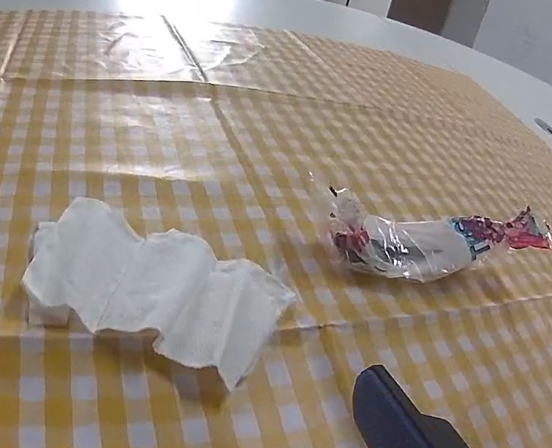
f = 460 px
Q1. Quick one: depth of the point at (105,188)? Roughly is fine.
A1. About 26cm.

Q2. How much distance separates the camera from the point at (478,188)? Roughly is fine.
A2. About 43cm.

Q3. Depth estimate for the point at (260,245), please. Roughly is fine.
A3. About 26cm.

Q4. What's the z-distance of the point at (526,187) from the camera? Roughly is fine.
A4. About 49cm.

